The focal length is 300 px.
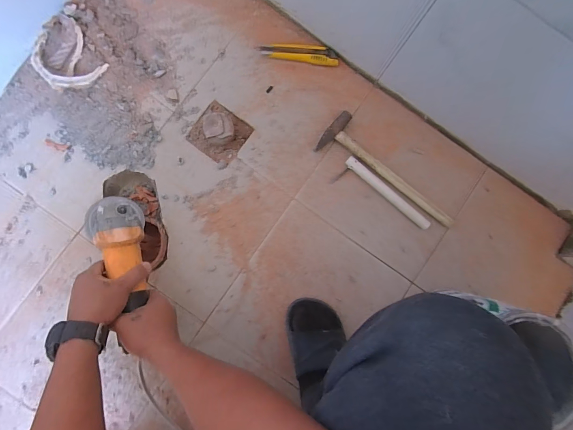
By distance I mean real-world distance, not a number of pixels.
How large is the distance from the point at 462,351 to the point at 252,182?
486mm

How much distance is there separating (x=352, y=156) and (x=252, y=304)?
357 mm

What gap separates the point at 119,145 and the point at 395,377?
0.614 meters

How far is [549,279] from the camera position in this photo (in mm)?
628

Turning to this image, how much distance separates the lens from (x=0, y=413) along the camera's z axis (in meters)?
0.561

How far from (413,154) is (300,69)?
0.298 metres

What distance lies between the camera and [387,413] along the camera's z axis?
0.713 ft

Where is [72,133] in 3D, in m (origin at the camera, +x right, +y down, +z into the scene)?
(-0.419, -0.160, 0.596)

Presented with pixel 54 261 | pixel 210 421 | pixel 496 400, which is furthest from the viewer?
pixel 54 261

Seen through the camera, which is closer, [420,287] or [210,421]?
[210,421]

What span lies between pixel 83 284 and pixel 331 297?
1.392ft

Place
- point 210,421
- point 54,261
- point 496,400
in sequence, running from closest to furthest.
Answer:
1. point 496,400
2. point 210,421
3. point 54,261

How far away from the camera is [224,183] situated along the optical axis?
61.4 centimetres

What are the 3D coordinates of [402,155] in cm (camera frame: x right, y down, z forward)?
(24.7, -12.6, 64.6)

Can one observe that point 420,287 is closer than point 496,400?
No

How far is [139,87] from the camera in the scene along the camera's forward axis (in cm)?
61.2

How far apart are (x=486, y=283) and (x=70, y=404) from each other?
711 millimetres

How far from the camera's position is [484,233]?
63.8cm

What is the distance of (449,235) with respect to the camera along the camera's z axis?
634 millimetres

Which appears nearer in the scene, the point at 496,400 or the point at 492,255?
the point at 496,400

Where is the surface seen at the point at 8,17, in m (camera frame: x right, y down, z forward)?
(-0.482, -0.343, 0.527)

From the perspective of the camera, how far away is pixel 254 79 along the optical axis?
0.636 metres

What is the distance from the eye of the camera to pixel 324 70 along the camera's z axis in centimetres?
65.0
